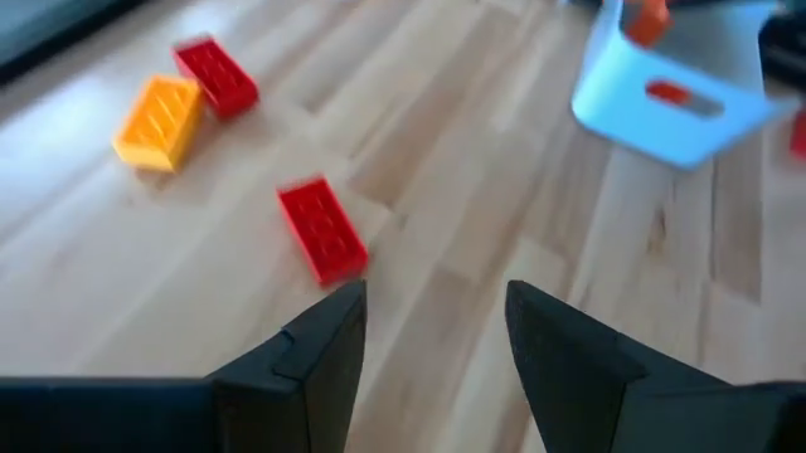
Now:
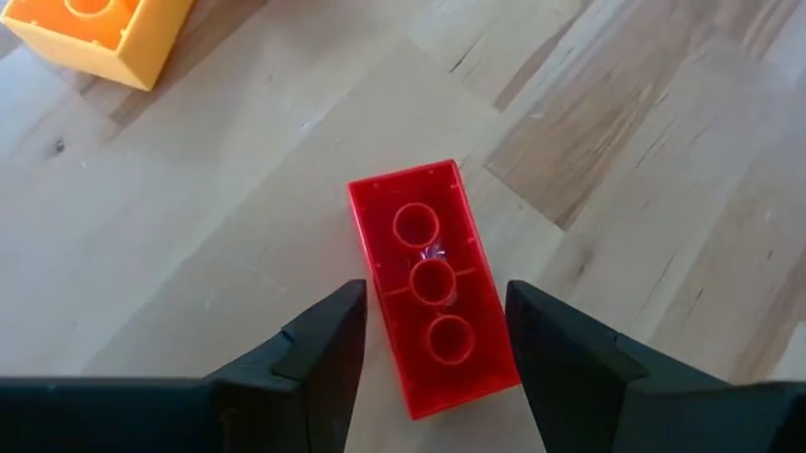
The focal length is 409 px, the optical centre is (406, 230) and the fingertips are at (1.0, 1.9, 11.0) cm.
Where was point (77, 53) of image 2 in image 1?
[144, 155]
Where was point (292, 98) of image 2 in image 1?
[246, 168]
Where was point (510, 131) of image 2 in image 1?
[358, 168]
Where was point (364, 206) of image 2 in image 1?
[287, 203]
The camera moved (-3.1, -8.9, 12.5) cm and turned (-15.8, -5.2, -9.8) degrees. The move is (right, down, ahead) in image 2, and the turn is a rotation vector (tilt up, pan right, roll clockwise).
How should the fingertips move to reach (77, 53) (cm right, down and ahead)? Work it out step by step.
Same point in image 1: (144, 155)
Lens distortion: small
With the camera's turn undone = (144, 155) rotated by (15.8, 5.2, 9.8) degrees = (196, -8)
Shift in x = 196 - 77 = 119 px
Pixels from centre = 196 - 406 = -210 px
Depth = (focal length · move right - pixels from centre · move ahead) / shift = (409 · (-3.1) - (-210) · 12.5) / 119 = (-1267.9 - (-2625)) / 119 = 1357.1 / 119 = 11.4 cm
Right of the camera ≈ -9.3 cm
Down from the camera ≈ -5.0 cm
Offset = (right, down, depth) - fingertips = (-9.3, -5.0, 11.4) - (1.0, 1.9, 11.0) = (-10.3, -6.9, 0.4) cm
Between the fingers? no
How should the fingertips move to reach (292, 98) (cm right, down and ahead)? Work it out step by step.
Same point in image 1: (246, 168)
Lens distortion: small
With the camera's turn undone = (246, 168) rotated by (15.8, 5.2, 9.8) degrees = (298, 23)
Shift in y = 23 - 98 = -75 px
Pixels from centre = 23 - 230 = -207 px
Depth = (focal length · move down - pixels from centre · move ahead) / shift = (409 · (-8.9) - (-207) · 12.5) / (-75) = (-3640.1 - (-2587.5)) / (-75) = -1052.6 / (-75) = 14.0 cm
Right of the camera = (x - centre x) · depth / focal length = (292 - 406) · 14.0 / 409 = -3.9 cm
Down from the camera = (y - centre y) · depth / focal length = (98 - 230) · 14.0 / 409 = -4.5 cm
Offset = (right, down, depth) - fingertips = (-3.9, -4.5, 14.0) - (1.0, 1.9, 11.0) = (-4.9, -6.4, 3.0) cm
Between the fingers? no
